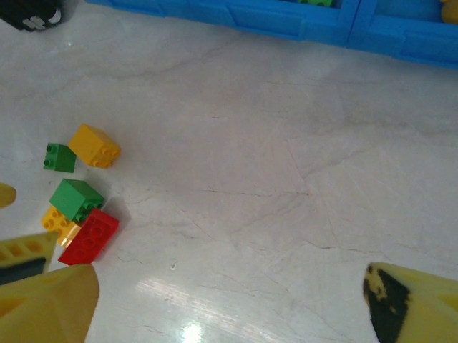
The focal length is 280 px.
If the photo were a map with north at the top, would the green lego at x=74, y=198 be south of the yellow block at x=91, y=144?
yes
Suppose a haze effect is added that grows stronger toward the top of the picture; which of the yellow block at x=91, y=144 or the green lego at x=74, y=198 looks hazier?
the yellow block
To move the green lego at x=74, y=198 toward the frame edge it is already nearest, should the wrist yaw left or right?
right
